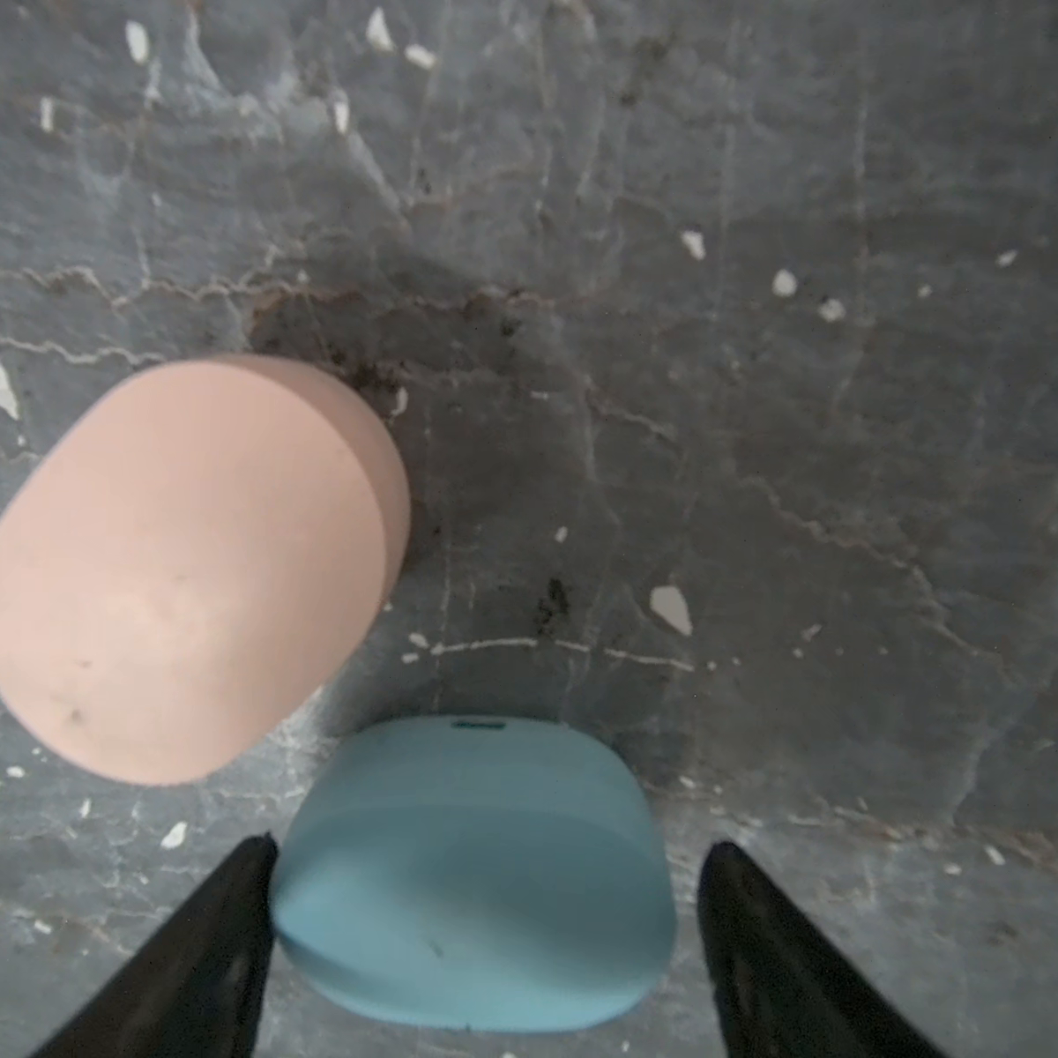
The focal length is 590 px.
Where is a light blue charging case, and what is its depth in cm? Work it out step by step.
Location: (473, 901)
Endpoints: (276, 864), (669, 882)
Span in pixels = sqrt((669 - 276)**2 + (882 - 864)**2) = 393 px
Actual span ~ 5.6 cm
Distance = focal length * actual span / span in pixels = 590 * 5.6 / 393 = 8.4 cm
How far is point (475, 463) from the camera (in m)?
0.090
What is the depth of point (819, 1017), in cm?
6.2
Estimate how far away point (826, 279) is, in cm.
8.0
